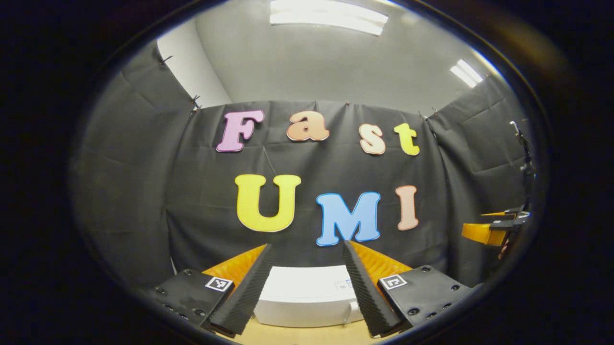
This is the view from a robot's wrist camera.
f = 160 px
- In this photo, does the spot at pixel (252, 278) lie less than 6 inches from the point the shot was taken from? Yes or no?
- yes
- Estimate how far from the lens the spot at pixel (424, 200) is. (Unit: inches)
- The camera is 31.5 inches from the spot at pixel (424, 200).
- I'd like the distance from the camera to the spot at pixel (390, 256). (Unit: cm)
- I'd estimate 69.1 centimetres.
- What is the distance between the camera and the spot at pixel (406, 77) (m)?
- I'd estimate 1.517 metres.
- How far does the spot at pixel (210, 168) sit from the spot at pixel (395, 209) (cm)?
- It comes to 113.4 centimetres.
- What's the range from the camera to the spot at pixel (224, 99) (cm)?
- 205.9 centimetres, roughly.
